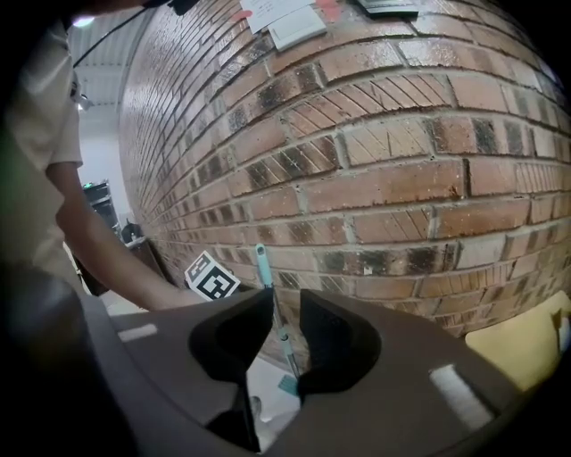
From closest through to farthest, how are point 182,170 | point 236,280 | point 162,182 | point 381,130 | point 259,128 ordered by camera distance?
1. point 381,130
2. point 259,128
3. point 236,280
4. point 182,170
5. point 162,182

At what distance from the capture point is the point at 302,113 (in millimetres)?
166

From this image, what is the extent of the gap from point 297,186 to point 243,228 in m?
0.175

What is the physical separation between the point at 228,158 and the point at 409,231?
350 millimetres

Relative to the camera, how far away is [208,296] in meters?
0.197

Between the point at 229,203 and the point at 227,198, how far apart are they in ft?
0.042

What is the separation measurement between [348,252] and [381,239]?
57mm

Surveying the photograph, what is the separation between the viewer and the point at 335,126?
0.155 m

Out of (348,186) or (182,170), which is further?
(182,170)

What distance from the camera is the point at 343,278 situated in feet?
0.770

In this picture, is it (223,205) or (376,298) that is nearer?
(376,298)

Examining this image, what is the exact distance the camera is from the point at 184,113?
0.277 metres

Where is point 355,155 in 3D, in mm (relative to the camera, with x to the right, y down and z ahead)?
(93, -91, 158)

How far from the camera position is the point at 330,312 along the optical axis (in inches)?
2.74

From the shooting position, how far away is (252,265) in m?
0.350

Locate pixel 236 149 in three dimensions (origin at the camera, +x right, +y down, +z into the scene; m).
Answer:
(-0.098, -0.148, 0.240)

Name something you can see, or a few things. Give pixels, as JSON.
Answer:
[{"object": "mop", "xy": [263, 260]}]

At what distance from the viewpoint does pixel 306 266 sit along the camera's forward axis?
0.872 ft
